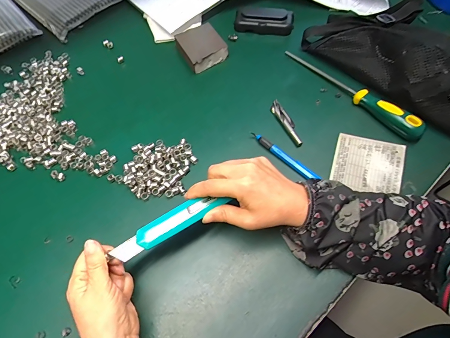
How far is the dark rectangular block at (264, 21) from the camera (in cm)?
52.2
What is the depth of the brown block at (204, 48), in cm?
50.4
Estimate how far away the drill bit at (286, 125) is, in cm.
43.5
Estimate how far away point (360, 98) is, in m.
0.43
